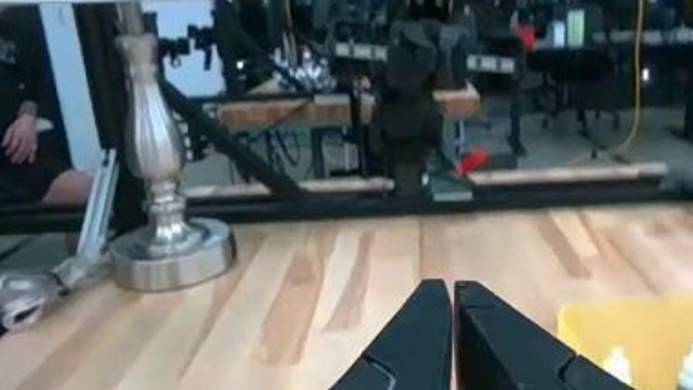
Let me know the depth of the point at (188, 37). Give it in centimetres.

approx. 225.4 cm

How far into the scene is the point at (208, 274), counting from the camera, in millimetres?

approx. 628 mm

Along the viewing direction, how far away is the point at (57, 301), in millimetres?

approx. 604 mm

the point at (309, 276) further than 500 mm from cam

yes

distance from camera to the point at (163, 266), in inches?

approx. 23.8 in

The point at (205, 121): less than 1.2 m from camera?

yes

